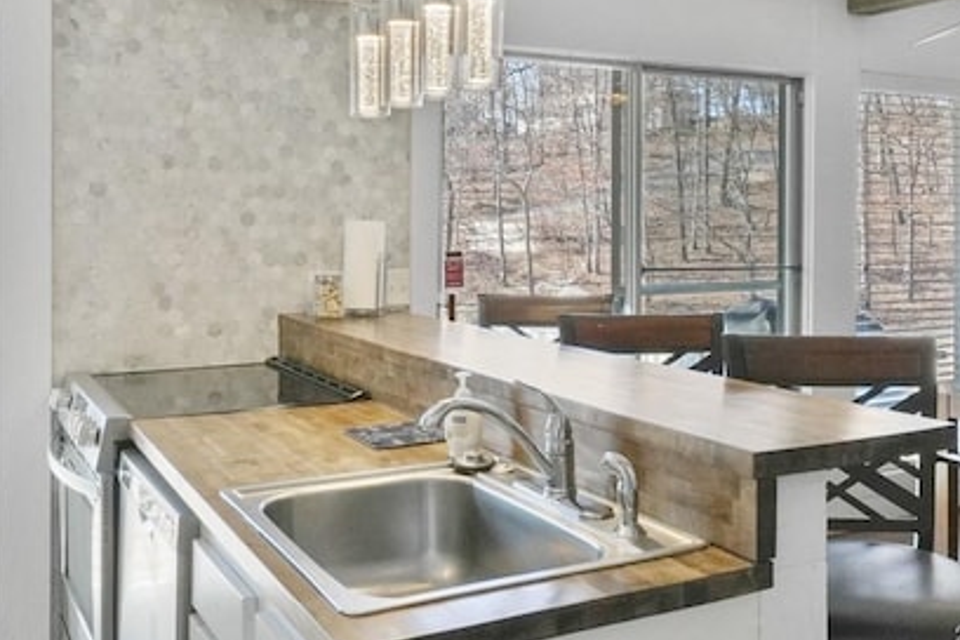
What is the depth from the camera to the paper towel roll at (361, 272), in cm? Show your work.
Edge pixels: (366, 220), (361, 313)
Real size across the view ≈ 30.9 cm
Size in the image = √((366 - 361)² + (313 - 220)²) = 93 px
Focal length ≈ 980 px
Depth = focal length · real size / size in the image = 980 · 30.9 / 93 = 325.6 cm
